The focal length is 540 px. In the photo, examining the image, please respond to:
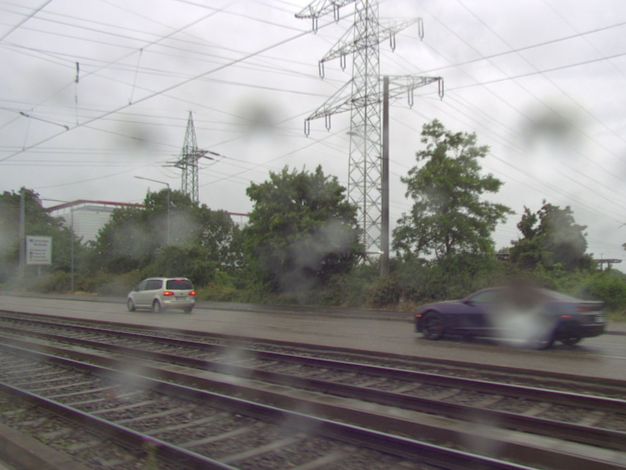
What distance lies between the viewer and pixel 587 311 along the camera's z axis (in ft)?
34.8

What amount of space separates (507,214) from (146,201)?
42346 mm

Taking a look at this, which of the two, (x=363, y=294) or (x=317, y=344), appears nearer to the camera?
(x=317, y=344)

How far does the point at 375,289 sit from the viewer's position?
86.3 feet

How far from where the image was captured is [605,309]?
10314 millimetres

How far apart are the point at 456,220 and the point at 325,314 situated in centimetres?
764

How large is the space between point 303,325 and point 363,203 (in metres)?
30.8

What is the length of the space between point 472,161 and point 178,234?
3618 centimetres

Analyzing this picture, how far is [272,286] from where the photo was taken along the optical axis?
32.6 metres

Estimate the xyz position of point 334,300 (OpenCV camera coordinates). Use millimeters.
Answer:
(1174, 3414, 28982)

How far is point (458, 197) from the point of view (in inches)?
1039

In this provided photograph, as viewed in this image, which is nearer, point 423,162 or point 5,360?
point 5,360

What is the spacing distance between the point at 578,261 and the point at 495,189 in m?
12.7

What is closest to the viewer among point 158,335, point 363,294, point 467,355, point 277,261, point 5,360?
point 467,355

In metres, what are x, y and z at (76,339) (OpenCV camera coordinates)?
(-6.57, 2.86, 15.56)

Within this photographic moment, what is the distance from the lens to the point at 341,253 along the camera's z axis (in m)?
30.3

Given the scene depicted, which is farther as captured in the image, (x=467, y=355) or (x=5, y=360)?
(x=5, y=360)

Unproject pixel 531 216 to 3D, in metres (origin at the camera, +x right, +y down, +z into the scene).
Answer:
(15.53, -1.29, 37.40)

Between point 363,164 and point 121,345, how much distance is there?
126 feet

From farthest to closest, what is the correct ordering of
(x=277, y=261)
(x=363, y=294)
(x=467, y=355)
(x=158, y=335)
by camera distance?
(x=277, y=261), (x=363, y=294), (x=158, y=335), (x=467, y=355)

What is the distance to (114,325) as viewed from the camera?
58.0 feet

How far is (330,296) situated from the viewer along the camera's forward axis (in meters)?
29.1

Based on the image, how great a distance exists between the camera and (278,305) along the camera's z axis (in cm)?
3166
